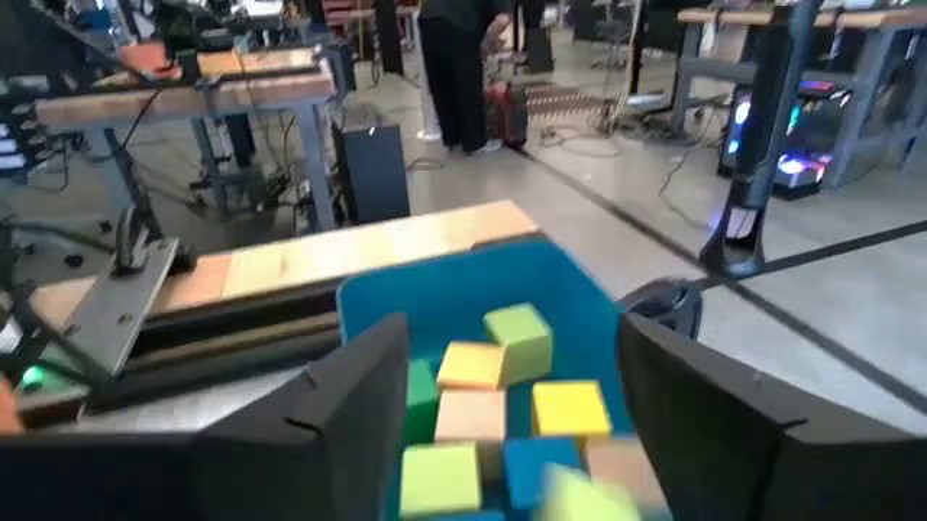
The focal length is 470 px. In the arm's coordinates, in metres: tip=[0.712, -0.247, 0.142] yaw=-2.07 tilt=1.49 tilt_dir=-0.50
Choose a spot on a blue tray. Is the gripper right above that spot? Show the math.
Blue tray: pixel (436, 291)
Where the gripper would land: below the picture
Offset right in the picture ~ -0.028 m
Offset up in the picture ~ 0.143 m
Picture right, in the arm's axes = (cos(yaw), sin(yaw)) = (cos(-2.07), sin(-2.07)) = (-0.479, -0.878)
Picture up, in the arm's axes = (-sin(yaw), cos(yaw)) = (0.878, -0.479)
Move = offset right * picture right + offset up * picture up = -0.028 * (-0.479, -0.878) + 0.143 * (0.878, -0.479) = (0.139, -0.044) m
Target = tip + move = (0.712, -0.247) + (0.139, -0.044) = (0.851, -0.291) m
Length of the move = sqrt(0.139**2 + (-0.044)**2) = 0.146 m
Lined up (within 0.02 m)? 0.146 >= 0.02, so no
